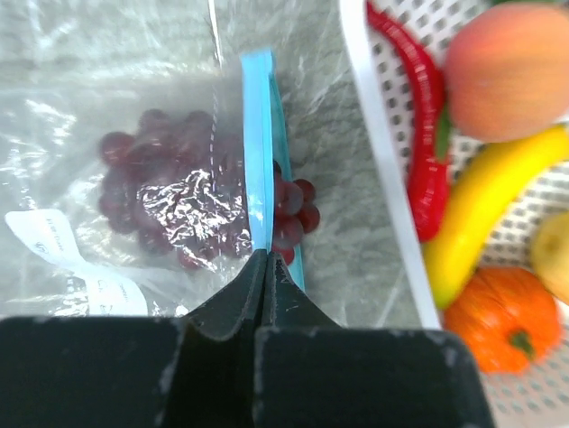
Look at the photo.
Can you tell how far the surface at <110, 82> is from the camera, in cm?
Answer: approx. 23.0 centimetres
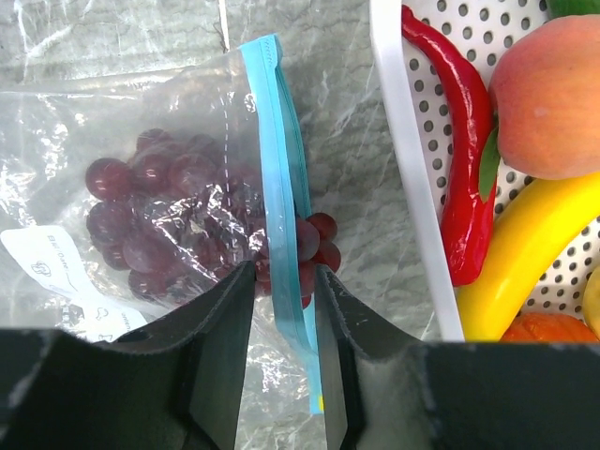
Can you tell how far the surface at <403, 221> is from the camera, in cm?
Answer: approx. 24.1 centimetres
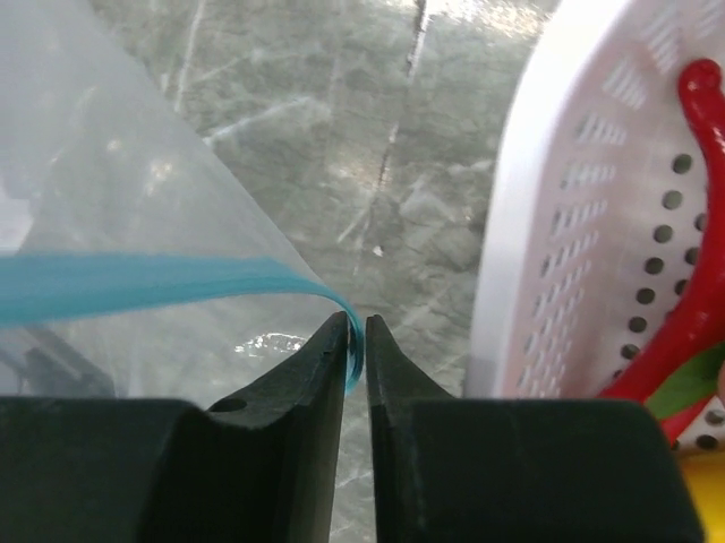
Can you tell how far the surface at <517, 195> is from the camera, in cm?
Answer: approx. 9.1 centimetres
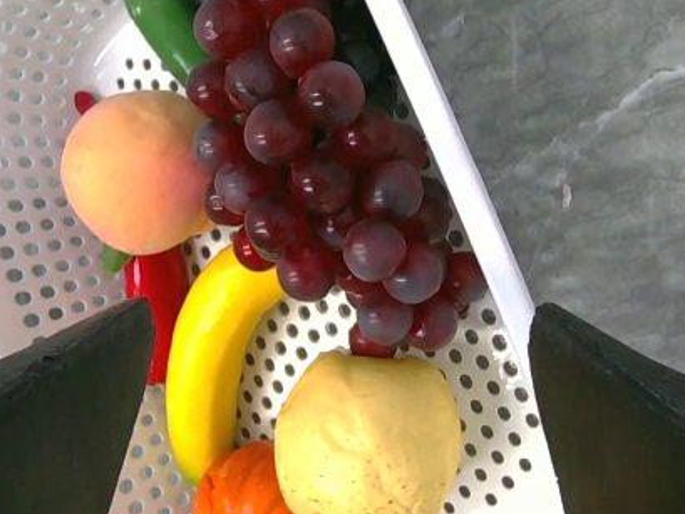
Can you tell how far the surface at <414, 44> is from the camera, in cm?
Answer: approx. 18.9 centimetres
